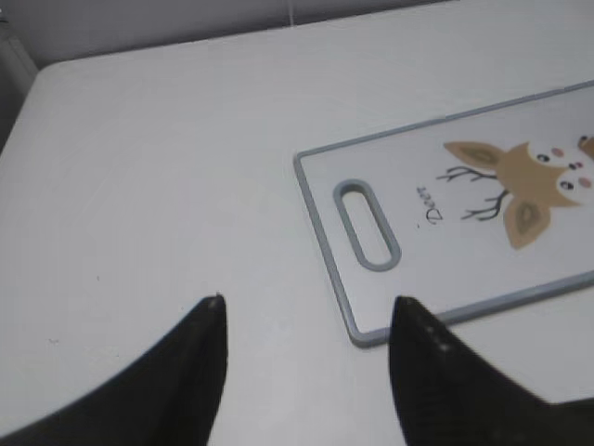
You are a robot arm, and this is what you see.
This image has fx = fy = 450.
Q1. How far is the surface at (301, 257) from me, looking through this camera?
1: 42.4 cm
2: 70.0 cm
A1. 1: 42.4 cm

Q2. Using depth, how far is the surface at (84, 407) from the surface at (417, 234)?
1: 56.6 cm
2: 37.9 cm
A2. 2: 37.9 cm

Q3. How far is the surface at (473, 374) from the surface at (382, 164)?
1: 41.6 cm
2: 28.1 cm
A3. 1: 41.6 cm

